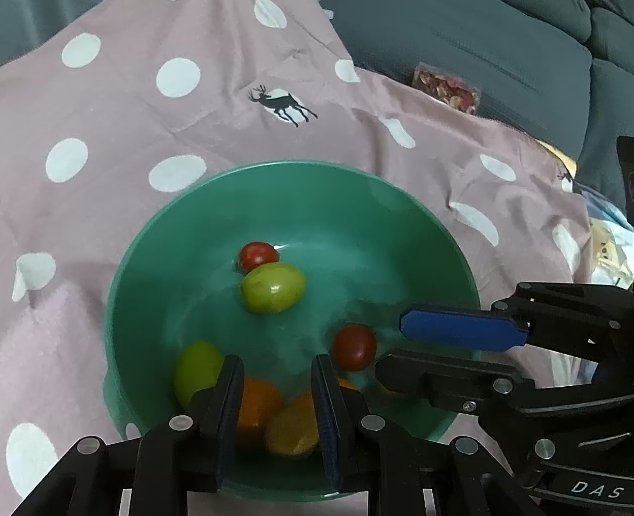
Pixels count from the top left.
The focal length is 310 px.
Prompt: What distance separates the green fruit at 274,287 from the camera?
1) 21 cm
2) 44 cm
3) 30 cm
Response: 1

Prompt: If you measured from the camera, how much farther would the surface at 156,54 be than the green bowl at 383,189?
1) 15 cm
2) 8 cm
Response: 1

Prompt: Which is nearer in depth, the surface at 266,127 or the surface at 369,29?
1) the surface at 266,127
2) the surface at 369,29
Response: 1

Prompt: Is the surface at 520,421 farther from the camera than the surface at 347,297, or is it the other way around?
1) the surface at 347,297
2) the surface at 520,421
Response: 1

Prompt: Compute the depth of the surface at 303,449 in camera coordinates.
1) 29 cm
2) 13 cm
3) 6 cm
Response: 2

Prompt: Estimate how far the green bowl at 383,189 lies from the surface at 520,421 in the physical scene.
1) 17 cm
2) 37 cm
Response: 1

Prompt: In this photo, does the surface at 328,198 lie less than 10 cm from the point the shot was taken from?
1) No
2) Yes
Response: 1

